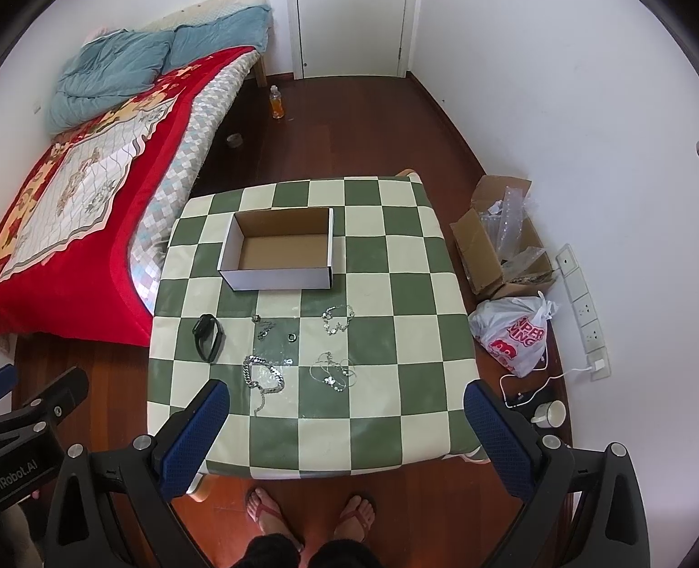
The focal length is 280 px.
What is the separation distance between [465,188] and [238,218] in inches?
45.54

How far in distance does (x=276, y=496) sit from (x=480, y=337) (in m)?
0.823

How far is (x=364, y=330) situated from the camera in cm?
44.0

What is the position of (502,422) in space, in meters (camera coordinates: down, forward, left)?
(0.044, 0.072, -0.050)

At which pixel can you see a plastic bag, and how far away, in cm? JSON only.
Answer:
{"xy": [517, 343], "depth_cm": 71.6}

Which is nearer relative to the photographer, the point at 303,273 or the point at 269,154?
the point at 303,273

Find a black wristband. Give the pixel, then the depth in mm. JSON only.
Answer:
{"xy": [207, 337], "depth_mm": 426}

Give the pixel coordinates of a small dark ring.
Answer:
(291, 338)

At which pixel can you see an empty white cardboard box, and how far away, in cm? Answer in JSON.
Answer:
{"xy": [281, 252], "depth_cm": 50.4}

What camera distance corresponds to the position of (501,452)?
0.227ft

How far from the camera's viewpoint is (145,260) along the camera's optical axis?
0.486 meters

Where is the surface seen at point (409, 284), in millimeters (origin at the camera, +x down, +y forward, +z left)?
(1, 480, -104)

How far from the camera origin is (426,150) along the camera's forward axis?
4.538ft

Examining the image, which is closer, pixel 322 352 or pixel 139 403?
pixel 322 352

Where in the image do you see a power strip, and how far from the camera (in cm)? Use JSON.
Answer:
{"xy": [580, 311], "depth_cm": 67.1}

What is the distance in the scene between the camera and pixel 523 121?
81.0cm

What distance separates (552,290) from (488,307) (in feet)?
0.921

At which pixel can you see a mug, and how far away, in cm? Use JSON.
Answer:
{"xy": [549, 413], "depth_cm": 65.4}

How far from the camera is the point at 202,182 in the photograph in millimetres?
1232

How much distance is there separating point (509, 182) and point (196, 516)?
158.7 centimetres

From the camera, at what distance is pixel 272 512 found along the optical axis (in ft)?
1.912

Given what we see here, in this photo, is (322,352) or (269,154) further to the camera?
(269,154)

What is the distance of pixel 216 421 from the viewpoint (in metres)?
0.089
